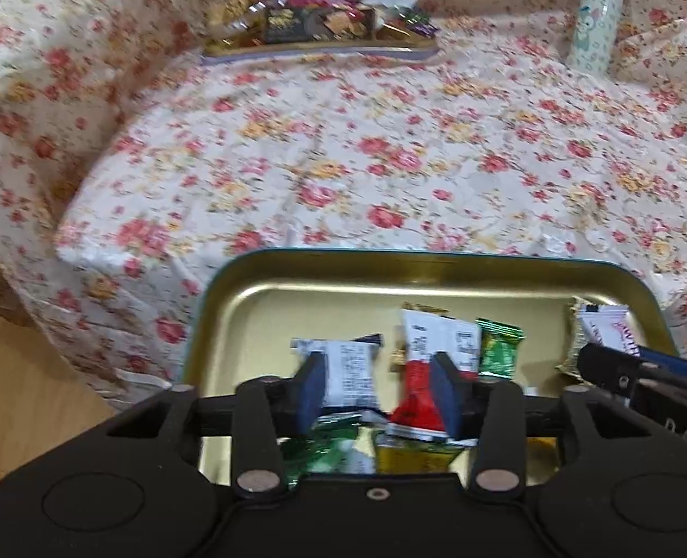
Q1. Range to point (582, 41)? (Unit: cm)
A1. Close to 43.0 cm.

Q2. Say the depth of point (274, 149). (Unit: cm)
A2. I'd say 34.3 cm.

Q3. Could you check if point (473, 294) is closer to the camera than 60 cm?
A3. yes

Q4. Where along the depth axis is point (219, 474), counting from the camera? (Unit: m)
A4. It's 0.196 m away.

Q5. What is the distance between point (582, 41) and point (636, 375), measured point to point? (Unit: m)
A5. It comes to 0.538 m.

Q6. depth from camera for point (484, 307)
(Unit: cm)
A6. I'd estimate 26.2 cm.

